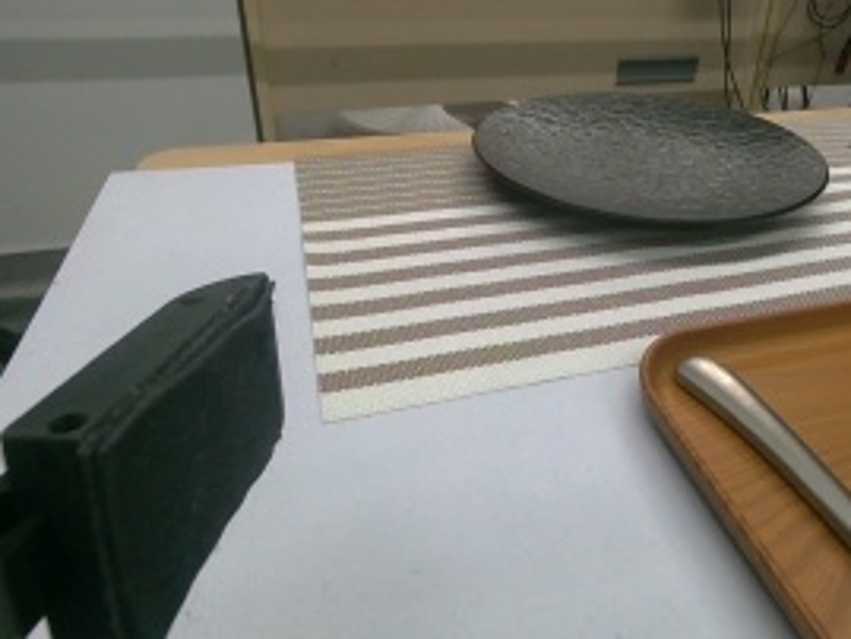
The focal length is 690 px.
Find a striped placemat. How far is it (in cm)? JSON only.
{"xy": [485, 292], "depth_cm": 30.1}
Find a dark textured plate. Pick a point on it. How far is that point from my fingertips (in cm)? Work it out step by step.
Where the fingertips would meet: at (576, 303), depth ≈ 11.4 cm
Dark textured plate: at (631, 156), depth ≈ 43.2 cm
Ahead = object depth - fingertip depth = 43.2 - 11.4 = 31.8 cm
Right of the fingertips ≈ 6.2 cm
Down from the fingertips ≈ -7.1 cm
Total distance = √(ahead² + right² + down²) = √(31.8² + 6.2² + (-7.1)²) = 33.2 cm
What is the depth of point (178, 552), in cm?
6.9
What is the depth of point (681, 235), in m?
0.357
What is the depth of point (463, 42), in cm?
145.9
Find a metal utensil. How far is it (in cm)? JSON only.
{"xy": [710, 381], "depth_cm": 24.2}
